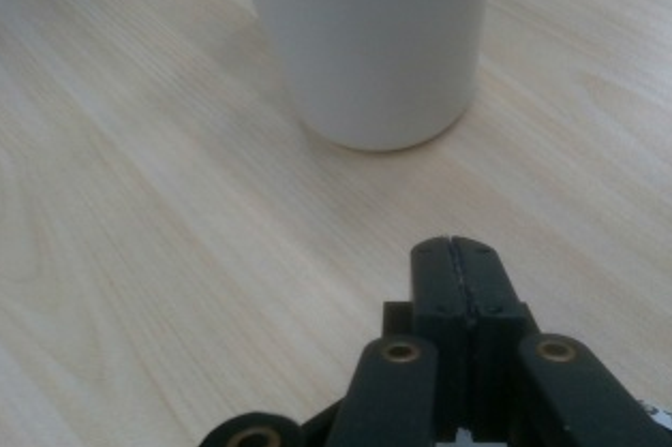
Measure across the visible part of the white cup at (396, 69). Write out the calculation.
True size ≈ 6.0 cm
Edge pixels: (283, 69), (474, 69)
Apparent size = 474 - 283 = 191 px
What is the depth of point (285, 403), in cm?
12.9
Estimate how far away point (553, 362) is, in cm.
6.9
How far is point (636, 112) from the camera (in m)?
0.171
